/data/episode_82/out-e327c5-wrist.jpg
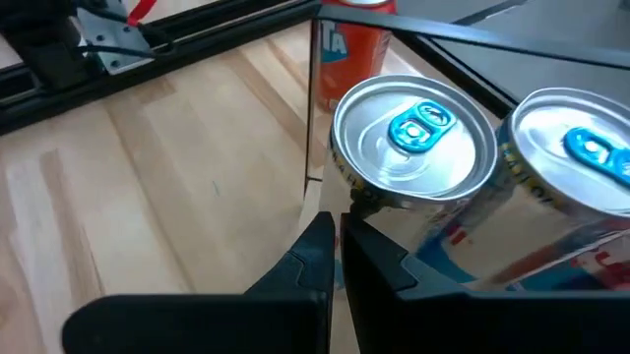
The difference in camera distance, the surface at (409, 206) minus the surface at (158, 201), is -184 mm.
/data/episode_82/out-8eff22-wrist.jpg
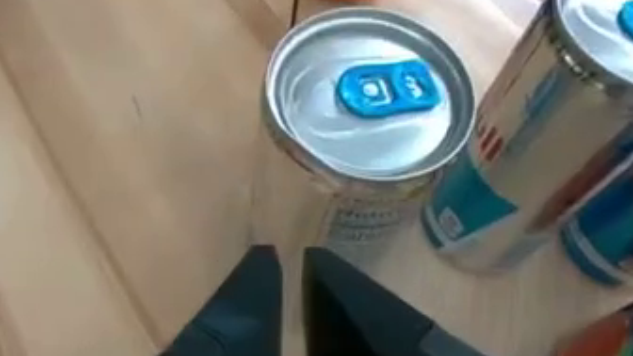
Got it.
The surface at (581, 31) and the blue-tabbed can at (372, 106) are 58 mm apart.
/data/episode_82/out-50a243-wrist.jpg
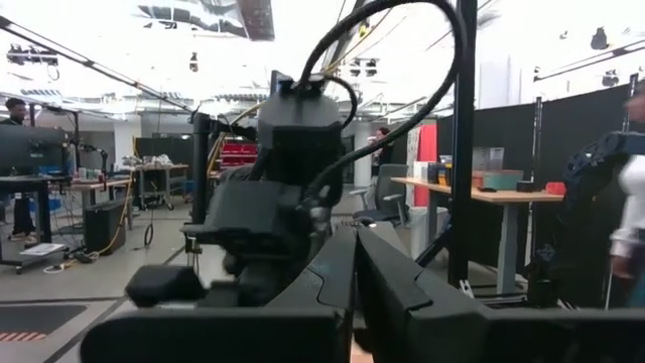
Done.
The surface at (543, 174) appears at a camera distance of 2552 mm.
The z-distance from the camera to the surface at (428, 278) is 69 mm.
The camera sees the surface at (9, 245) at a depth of 3515 mm.
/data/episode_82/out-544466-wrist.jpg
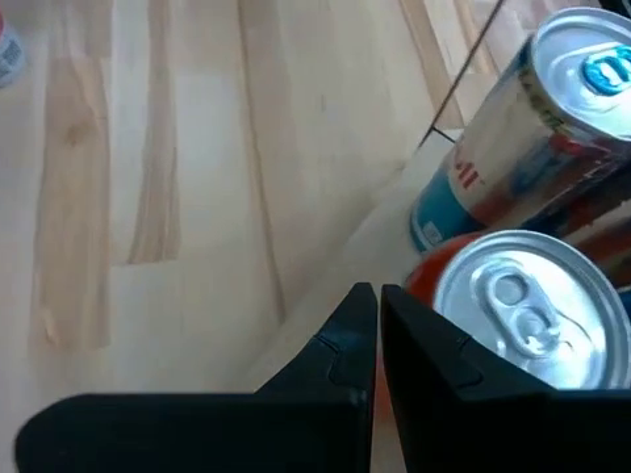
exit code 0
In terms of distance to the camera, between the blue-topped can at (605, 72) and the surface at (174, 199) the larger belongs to the surface at (174, 199).
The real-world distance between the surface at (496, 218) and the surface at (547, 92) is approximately 65 mm.
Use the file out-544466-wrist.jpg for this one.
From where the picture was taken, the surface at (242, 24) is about 352 mm away.
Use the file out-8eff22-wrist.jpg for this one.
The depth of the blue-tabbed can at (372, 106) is 177 mm.
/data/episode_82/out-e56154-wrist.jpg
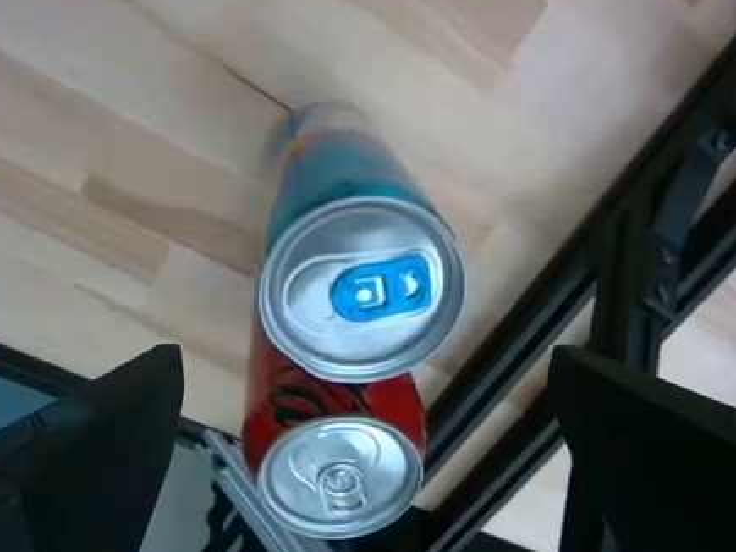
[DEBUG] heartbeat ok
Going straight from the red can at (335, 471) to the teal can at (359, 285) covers 75 mm.
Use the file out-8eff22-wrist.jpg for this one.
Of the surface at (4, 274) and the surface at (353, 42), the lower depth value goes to the surface at (353, 42).
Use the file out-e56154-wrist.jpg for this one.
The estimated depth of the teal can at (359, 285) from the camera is 136 mm.
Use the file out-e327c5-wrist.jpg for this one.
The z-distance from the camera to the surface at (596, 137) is 104 mm.
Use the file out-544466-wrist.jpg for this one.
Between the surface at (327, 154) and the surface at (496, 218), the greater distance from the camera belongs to the surface at (327, 154).
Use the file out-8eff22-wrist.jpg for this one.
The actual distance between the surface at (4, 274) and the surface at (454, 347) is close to 283 mm.
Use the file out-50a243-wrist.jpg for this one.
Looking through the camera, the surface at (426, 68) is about 4962 mm away.
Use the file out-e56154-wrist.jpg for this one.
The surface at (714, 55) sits 259 mm from the camera.
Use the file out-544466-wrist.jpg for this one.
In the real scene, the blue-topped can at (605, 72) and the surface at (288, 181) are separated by 209 mm, point to point.
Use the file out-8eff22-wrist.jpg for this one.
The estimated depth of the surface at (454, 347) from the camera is 71 mm.
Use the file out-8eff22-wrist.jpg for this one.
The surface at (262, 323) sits 75 mm from the camera.
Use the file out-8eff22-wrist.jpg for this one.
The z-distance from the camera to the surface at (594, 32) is 172 mm.
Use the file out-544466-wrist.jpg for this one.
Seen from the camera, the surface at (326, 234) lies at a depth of 291 mm.
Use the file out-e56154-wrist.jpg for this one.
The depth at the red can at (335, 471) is 178 mm.
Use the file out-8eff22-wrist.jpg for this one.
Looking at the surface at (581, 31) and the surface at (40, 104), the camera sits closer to the surface at (581, 31).
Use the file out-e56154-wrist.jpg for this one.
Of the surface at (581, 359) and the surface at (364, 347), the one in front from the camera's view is the surface at (581, 359).
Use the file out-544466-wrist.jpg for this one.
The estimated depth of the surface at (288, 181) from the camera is 303 mm.
